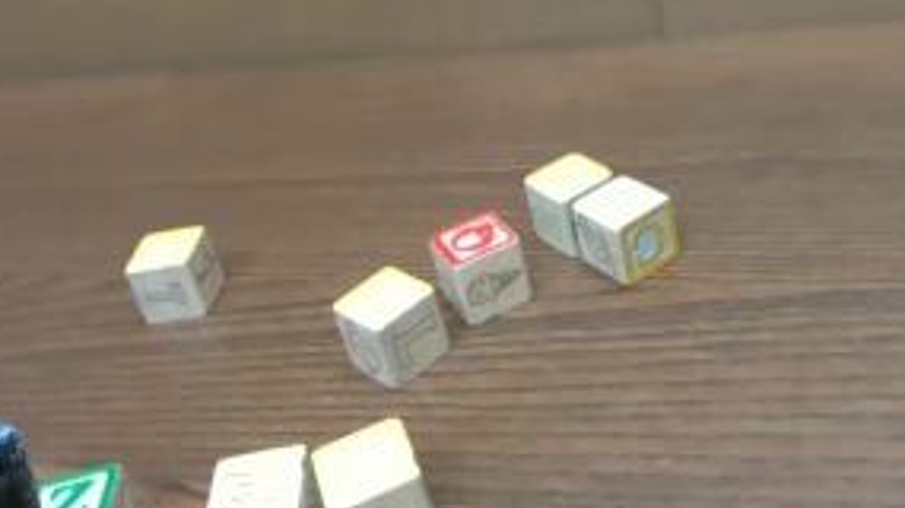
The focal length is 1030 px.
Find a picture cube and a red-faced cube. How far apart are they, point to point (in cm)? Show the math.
Picture cube: pixel (392, 322), depth ≈ 38.7 cm
Red-faced cube: pixel (477, 249), depth ≈ 41.7 cm
Difference in the image plane ≈ 3.8 cm
Depth difference = 41.7 - 38.7 = 3.0 cm
Straight-line distance = sqrt(difference in the image plane^2 + depth difference^2) = sqrt(3.8^2 + 3.0^2) = 4.8 cm
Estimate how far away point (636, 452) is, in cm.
34.3
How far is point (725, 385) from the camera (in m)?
0.362
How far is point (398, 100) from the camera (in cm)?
64.1
